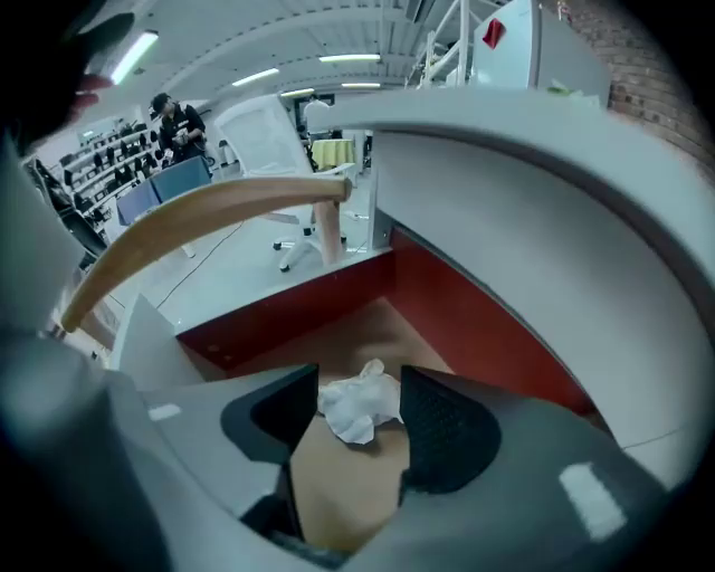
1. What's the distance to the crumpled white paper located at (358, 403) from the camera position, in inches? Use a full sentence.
Relative to the camera, the crumpled white paper located at (358, 403) sits at a depth of 6.1 in.
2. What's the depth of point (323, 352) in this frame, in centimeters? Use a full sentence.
From where the picture was taken, point (323, 352) is about 21.7 cm away.
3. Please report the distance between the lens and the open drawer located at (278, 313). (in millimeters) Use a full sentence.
Measured from the camera, the open drawer located at (278, 313) is 177 mm away.
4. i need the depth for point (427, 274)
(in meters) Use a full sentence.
The range from the camera to point (427, 274) is 0.184 m.
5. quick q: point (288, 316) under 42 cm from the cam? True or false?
True.
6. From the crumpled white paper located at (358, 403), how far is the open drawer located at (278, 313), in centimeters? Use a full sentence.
The direct distance between the crumpled white paper located at (358, 403) and the open drawer located at (278, 313) works out to 13.0 cm.
